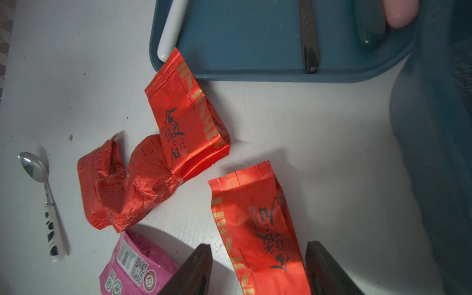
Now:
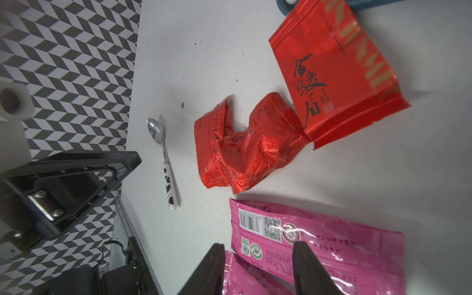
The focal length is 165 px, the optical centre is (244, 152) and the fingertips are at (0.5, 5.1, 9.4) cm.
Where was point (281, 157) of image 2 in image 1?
[158, 193]
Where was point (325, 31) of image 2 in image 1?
[182, 92]
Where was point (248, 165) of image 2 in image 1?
[123, 205]
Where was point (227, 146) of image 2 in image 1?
[110, 185]
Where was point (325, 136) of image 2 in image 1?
[187, 174]
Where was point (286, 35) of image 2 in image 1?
[157, 89]
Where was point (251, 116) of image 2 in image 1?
[131, 157]
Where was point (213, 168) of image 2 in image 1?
[100, 208]
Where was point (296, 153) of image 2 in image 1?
[175, 187]
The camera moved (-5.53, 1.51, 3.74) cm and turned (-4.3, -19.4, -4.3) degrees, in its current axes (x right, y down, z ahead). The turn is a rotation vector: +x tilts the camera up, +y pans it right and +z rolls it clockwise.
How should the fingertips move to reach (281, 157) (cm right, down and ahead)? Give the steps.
In image 1: (158, 193)
Lens distortion: small
Without the rotation = (158, 193) rotated by (4.3, 19.4, 4.3) degrees = (219, 173)
Parallax in x = 219 - 281 = -62 px
Pixels from centre = 219 - 244 = -25 px
Depth = (focal length × move right - pixels from centre × move ahead) / parallax = (165 × (-5.53) - (-25) × 3.74) / (-62) = (-912.45 - (-93.5)) / (-62) = -818.95 / (-62) = 13.2 cm
Right of the camera = (x - centre x) × depth / focal length = (281 - 244) × 13.2 / 165 = 3.0 cm
Down from the camera = (y - centre y) × depth / focal length = (157 - 152) × 13.2 / 165 = 0.4 cm
Offset = (right, down, depth) - fingertips = (3.0, 0.4, 13.2) - (0.5, 5.1, 9.4) = (2.5, -4.7, 3.8) cm
Between the fingers? no
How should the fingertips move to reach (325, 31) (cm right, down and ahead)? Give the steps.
In image 1: (182, 92)
Lens distortion: small
Without the rotation = (182, 92) rotated by (4.3, 19.4, 4.3) degrees = (244, 79)
Parallax in x = 244 - 325 = -81 px
Pixels from centre = 244 - 244 = 0 px
Depth = (focal length × move right - pixels from centre × move ahead) / parallax = (165 × (-5.53) - 0 × 3.74) / (-81) = (-912.45 - 0) / (-81) = -912.45 / (-81) = 11.3 cm
Right of the camera ≈ 5.5 cm
Down from the camera ≈ -7.8 cm
Offset = (right, down, depth) - fingertips = (5.5, -7.8, 11.3) - (0.5, 5.1, 9.4) = (5.0, -12.9, 1.9) cm
Between the fingers? no
